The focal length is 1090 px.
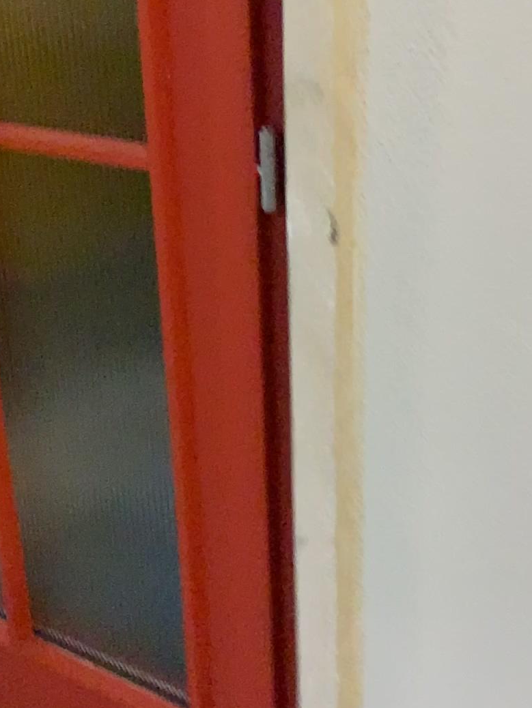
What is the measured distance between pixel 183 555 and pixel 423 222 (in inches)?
26.5

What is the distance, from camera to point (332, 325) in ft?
3.70

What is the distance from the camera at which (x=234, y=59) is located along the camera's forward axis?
1.19m

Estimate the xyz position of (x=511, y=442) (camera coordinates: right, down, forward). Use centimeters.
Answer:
(25, 9, 109)

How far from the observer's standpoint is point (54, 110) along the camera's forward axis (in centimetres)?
308

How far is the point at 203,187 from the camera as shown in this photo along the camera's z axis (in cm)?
128

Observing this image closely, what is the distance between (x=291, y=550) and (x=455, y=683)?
27cm

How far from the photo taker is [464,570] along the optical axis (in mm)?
1186

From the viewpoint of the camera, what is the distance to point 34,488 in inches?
97.3

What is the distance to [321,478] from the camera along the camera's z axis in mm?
1212

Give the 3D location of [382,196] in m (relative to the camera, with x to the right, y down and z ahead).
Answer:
(0.12, -0.16, 1.08)

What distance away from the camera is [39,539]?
2.41 meters

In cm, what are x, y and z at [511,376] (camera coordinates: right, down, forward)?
(24, 2, 106)

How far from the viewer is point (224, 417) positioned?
4.61 feet

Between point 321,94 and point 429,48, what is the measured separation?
0.36 feet
